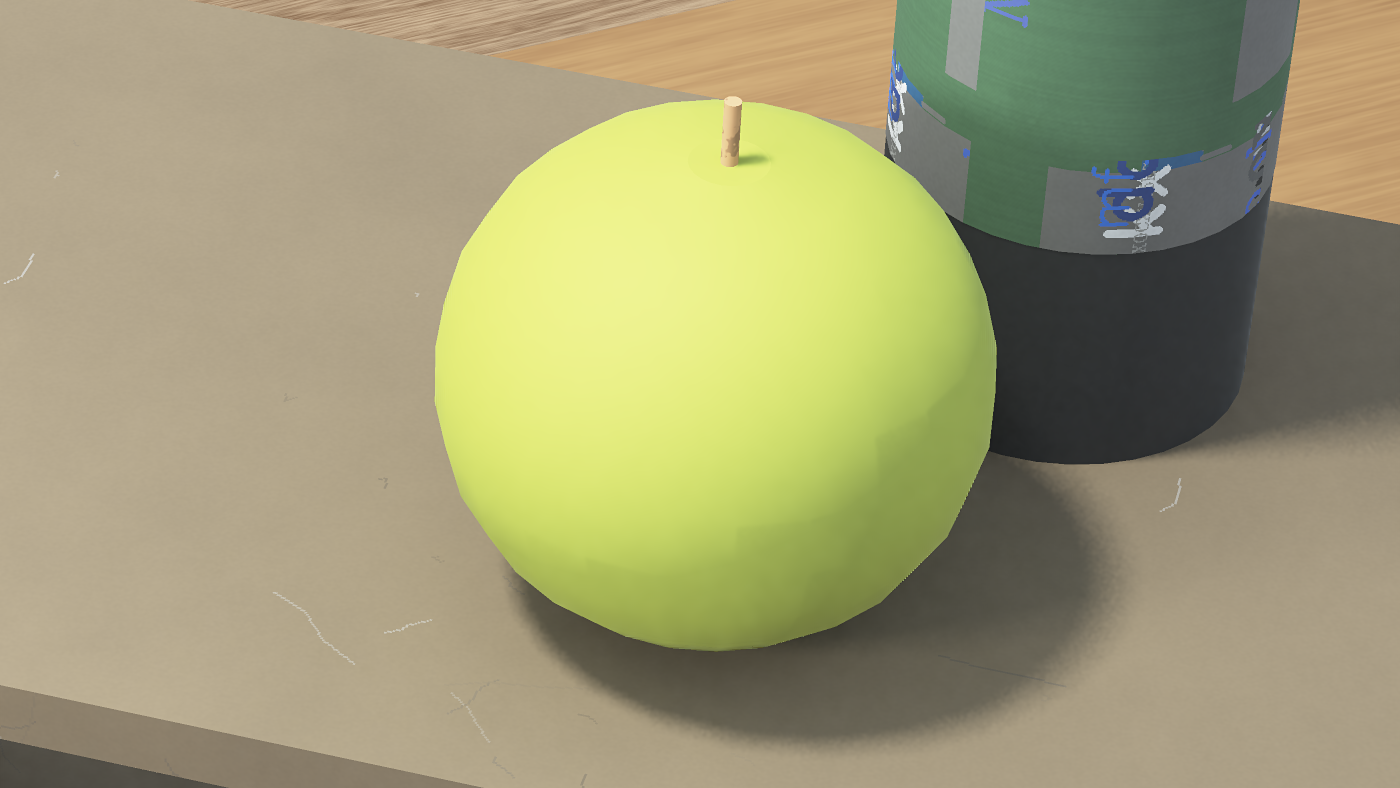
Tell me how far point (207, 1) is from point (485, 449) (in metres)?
2.210

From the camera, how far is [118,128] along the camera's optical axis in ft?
2.590

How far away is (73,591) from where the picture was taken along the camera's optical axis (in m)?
0.694

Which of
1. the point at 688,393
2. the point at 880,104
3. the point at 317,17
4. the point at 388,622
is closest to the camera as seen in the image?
the point at 688,393

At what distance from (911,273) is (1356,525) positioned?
10.3 centimetres

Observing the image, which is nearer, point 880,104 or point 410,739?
point 410,739

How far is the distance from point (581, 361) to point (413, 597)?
0.067 m

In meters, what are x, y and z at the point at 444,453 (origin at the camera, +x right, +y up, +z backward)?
(-0.039, -0.009, -0.724)

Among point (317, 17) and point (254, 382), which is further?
point (317, 17)

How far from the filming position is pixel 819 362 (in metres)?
0.645

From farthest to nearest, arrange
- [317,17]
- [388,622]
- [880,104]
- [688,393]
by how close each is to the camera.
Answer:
[317,17], [880,104], [388,622], [688,393]

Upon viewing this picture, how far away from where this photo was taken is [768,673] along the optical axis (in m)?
0.687

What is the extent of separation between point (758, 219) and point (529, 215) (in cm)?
3.4

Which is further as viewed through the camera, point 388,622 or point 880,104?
point 880,104

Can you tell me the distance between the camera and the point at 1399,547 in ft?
2.354

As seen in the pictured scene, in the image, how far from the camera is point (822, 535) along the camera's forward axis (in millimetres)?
652

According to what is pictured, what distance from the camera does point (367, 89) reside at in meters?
0.802

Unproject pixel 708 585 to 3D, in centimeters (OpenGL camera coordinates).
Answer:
(0.1, -2.6, -65.4)

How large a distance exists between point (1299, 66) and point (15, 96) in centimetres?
77.8

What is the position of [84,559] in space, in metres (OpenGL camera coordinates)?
(-0.091, -0.024, -0.700)

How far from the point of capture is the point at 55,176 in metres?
0.778

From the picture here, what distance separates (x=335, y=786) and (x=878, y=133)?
0.181 meters

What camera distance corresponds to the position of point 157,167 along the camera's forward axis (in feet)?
2.562
